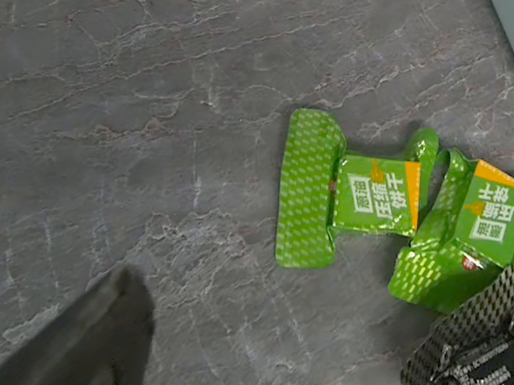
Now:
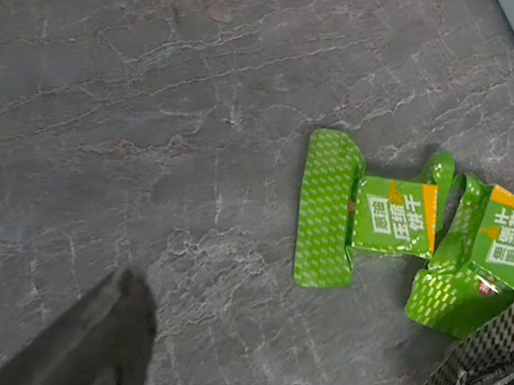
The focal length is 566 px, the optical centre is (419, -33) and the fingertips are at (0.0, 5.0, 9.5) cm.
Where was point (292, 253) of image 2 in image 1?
[274, 235]
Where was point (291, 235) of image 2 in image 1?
[272, 216]
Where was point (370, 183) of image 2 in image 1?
[351, 162]
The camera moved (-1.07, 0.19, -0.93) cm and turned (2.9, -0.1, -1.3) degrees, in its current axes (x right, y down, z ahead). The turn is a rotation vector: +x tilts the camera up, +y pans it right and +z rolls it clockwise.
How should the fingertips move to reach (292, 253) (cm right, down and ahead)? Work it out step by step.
Match in image 1: (274, 235)
Lens distortion: small
Corrected for the turn = (274, 235) rotated by (-2.9, 0.1, 1.3) degrees = (265, 267)
Parallax in x = 265 - 292 = -27 px
Pixels from centre = 265 - 419 = -154 px
Depth = (focal length · move right - pixels from centre · move ahead) / parallax = (566 · (-1.07) - (-154) · (-0.93)) / (-27) = (-605.62 - 143.22) / (-27) = -748.84 / (-27) = 27.7 cm
Right of the camera ≈ -6.2 cm
Down from the camera ≈ 13.1 cm
From the fingertips = (right, down, depth) - fingertips = (-6.2, 13.1, 27.7) - (0.0, 5.0, 9.5) = (-6.2, 8.1, 18.2) cm
Between the fingers? no
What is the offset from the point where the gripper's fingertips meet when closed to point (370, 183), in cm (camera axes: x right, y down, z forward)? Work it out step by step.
Match in image 1: (351, 162)
Lens distortion: small
Corrected for the turn = (351, 162) rotated by (-2.9, 0.1, 1.3) degrees = (346, 193)
Parallax in x = 346 - 370 = -24 px
Pixels from centre = 346 - 419 = -73 px
Depth = (focal length · move right - pixels from centre · move ahead) / parallax = (566 · (-1.07) - (-73) · (-0.93)) / (-24) = (-605.62 - 67.89) / (-24) = -673.51 / (-24) = 28.1 cm
Right of the camera ≈ -2.5 cm
Down from the camera ≈ 10.0 cm
From the fingertips = (right, down, depth) - fingertips = (-2.5, 10.0, 28.1) - (0.0, 5.0, 9.5) = (-2.5, 5.0, 18.6) cm
Between the fingers? no
